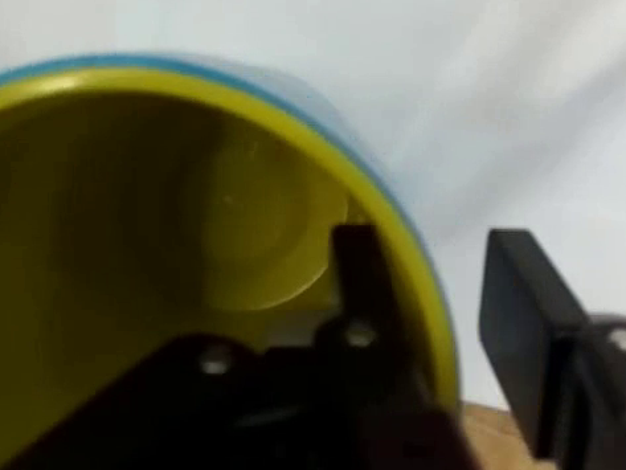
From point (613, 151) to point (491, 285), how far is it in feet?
0.35

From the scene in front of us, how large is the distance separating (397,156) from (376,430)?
173 mm

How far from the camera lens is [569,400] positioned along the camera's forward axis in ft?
0.44

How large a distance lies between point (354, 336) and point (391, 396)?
0.02m

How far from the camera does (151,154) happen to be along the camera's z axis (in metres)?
0.23

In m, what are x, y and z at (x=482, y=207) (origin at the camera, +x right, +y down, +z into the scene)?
(0.046, -0.008, 0.268)

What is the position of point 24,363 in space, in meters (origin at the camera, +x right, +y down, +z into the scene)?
(-0.058, 0.026, 0.192)

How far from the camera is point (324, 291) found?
24.9cm

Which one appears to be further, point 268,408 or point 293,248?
point 293,248

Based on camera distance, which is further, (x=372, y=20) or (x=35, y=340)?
(x=372, y=20)

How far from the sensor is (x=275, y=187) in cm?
24.5

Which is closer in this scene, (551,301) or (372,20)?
(551,301)

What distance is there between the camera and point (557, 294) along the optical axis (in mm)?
145

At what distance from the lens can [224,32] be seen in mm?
265

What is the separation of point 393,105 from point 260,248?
55mm

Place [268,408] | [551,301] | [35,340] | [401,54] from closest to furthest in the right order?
1. [268,408]
2. [551,301]
3. [35,340]
4. [401,54]

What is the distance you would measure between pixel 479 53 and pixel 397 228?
129 millimetres

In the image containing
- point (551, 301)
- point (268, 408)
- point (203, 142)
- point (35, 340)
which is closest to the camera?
point (268, 408)

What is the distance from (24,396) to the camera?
0.19 m

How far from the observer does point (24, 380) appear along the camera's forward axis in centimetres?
19.1

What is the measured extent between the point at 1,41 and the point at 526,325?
182mm

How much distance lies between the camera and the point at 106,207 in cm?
22.3

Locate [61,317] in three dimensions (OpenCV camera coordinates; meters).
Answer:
(-0.054, 0.017, 0.206)
